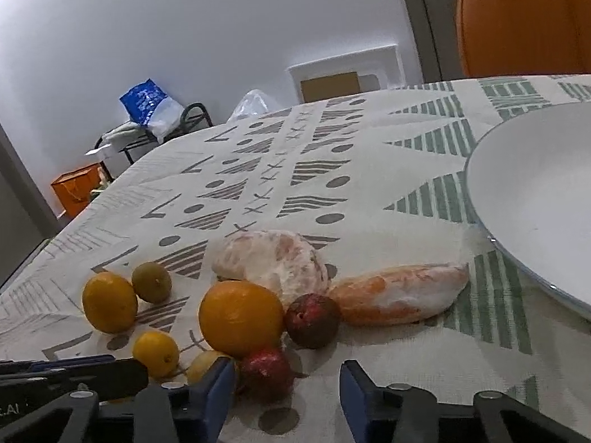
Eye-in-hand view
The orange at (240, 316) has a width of 4.1 cm.
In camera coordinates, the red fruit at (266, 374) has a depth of 17.2 cm.
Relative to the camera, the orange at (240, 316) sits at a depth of 18.6 cm.
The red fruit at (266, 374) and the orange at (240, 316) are 2.9 cm apart.
